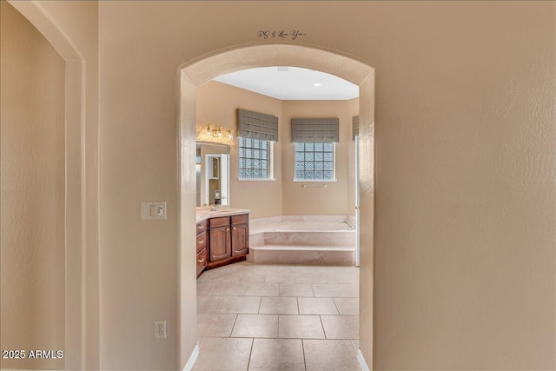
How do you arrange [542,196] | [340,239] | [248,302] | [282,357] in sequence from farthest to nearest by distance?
[340,239] → [248,302] → [282,357] → [542,196]

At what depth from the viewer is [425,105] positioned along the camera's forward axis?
5.67 ft

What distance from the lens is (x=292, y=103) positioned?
19.2 feet

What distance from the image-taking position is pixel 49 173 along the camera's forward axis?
1.76 metres

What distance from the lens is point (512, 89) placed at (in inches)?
67.5

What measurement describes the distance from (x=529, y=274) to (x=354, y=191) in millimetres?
4066

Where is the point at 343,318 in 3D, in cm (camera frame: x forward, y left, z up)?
(267, -65, -131)

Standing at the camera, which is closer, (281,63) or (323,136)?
(281,63)

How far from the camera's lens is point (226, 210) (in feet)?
15.1

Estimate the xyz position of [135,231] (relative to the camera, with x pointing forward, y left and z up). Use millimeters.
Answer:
(1772, 932, -302)

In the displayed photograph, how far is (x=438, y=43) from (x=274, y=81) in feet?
11.0

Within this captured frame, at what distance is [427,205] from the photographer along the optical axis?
1.74m

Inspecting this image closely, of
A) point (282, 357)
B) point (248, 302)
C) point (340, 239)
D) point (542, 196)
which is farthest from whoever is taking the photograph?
point (340, 239)

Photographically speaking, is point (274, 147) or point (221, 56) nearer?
point (221, 56)

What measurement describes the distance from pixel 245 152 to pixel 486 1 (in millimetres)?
4125

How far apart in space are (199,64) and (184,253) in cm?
130

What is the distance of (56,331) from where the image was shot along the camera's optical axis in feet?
5.87

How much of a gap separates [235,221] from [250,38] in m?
3.09

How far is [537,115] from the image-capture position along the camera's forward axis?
1.71 meters

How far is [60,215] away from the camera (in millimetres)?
1773

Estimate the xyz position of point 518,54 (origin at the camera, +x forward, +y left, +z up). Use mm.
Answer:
(1719, -1529, 835)

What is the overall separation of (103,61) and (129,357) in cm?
194

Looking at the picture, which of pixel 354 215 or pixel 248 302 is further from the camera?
pixel 354 215
